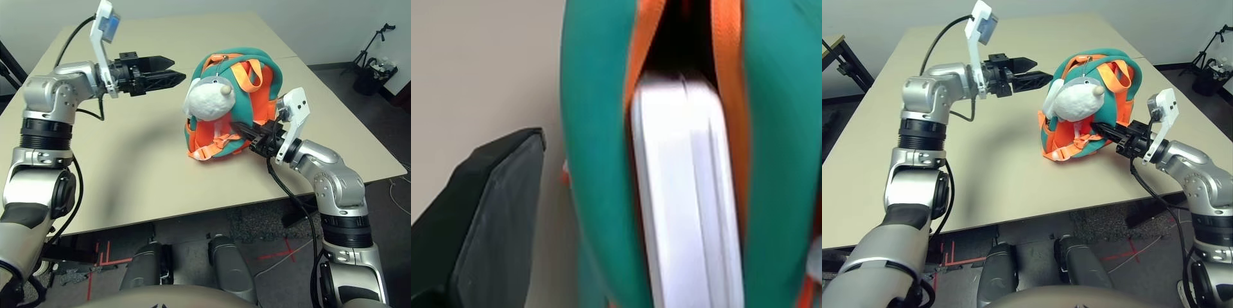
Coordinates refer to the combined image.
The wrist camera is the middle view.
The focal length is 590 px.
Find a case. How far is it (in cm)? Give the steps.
Position in the image: (685, 198)
Edges: (642, 211), (735, 199)
Size in the image = sqrt((735 - 642)^2 + (211 - 199)^2) = 94 px
Real size: about 2.9 cm
Depth = focal length * real size / size in the image = 590 * 2.9 / 94 = 18.2 cm
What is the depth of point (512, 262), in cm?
10.6
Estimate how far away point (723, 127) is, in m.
0.178
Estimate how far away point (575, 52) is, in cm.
18.3
